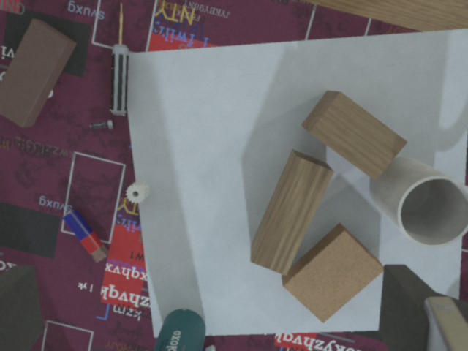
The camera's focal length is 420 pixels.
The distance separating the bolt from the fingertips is 36.7 cm.
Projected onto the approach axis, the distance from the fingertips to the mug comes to 32.3 cm.
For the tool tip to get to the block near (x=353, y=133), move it 11.4 cm to the right, 1.3 cm up and 26.7 cm forward.
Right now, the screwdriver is 35.7 cm from the gripper tips.
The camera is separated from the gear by 46.3 cm.
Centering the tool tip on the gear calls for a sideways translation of 10.2 cm to the left.
